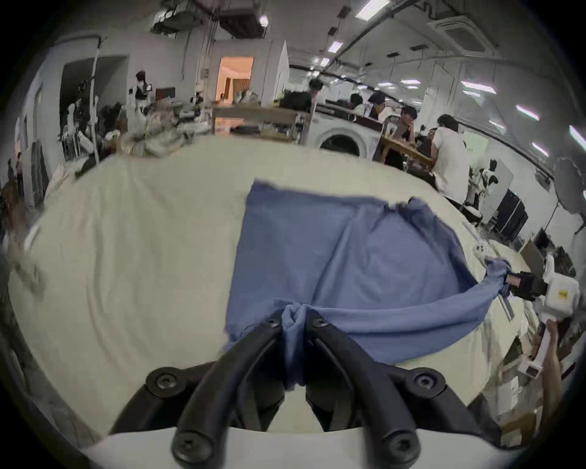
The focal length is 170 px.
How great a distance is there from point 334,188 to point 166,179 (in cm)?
47.7

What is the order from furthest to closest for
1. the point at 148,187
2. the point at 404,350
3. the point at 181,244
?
the point at 148,187
the point at 181,244
the point at 404,350

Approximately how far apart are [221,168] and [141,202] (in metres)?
0.249

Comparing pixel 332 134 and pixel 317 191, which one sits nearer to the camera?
pixel 317 191

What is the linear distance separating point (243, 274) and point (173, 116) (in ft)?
3.178

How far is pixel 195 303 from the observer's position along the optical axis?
0.599 feet

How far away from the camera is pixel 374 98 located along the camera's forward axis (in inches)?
57.64

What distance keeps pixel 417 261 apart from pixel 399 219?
15.1cm

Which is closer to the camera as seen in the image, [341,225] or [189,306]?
[189,306]

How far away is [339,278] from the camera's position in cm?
24.8

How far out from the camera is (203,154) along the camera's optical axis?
21.27 inches

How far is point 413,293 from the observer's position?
250 mm

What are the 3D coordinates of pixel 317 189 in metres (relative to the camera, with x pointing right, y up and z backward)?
(0.067, 0.123, -0.459)

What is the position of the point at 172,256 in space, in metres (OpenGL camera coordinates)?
(-0.180, -0.032, -0.220)

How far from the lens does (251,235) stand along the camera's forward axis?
0.280 m

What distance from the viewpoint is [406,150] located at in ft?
3.930

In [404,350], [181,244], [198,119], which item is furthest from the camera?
[198,119]

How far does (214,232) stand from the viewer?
27.2 centimetres

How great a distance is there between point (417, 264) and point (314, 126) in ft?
4.018

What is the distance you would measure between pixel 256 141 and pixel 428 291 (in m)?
0.912

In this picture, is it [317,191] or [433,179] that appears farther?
[433,179]

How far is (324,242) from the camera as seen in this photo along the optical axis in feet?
0.982

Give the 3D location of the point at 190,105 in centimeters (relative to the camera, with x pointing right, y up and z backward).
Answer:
(-199.4, 251.8, -236.9)
